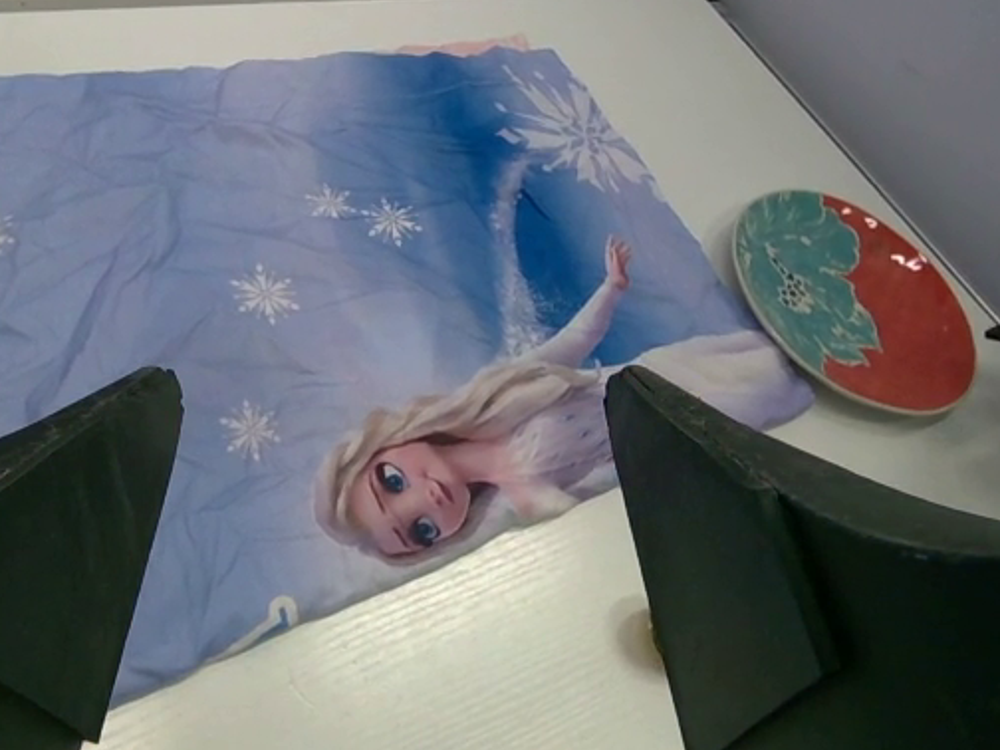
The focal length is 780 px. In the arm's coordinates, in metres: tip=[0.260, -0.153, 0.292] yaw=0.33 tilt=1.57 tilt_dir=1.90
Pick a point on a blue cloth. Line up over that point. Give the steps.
Blue cloth: at (328, 235)
Spot straight below the gripper: (257, 690)
Error right in the picture ≈ 0.010 m
Error up in the picture ≈ 0.277 m
Picture right, in the arm's axes = (cos(yaw), sin(yaw)) = (cos(0.33), sin(0.33)) = (0.946, 0.324)
Picture up, in the arm's axes = (-sin(yaw), cos(yaw)) = (-0.324, 0.946)
Move = error right × picture right + error up × picture up = 0.010 × (0.946, 0.324) + 0.277 × (-0.324, 0.946) = (-0.080, 0.265) m
New position = tip + move = (0.260, -0.153) + (-0.080, 0.265) = (0.180, 0.112) m
Distance to move = √((-0.080)² + 0.265²) = 0.277 m
Lined up before the move (within 0.02 m)? 0.277 ≥ 0.02, so no
